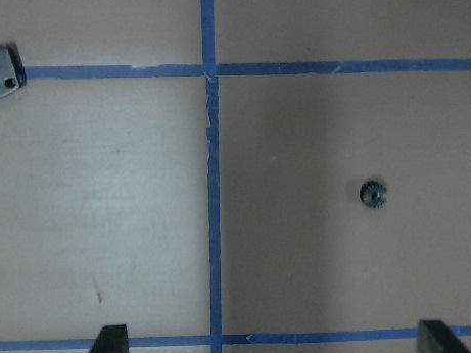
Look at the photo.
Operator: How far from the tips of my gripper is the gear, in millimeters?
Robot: approx. 267 mm
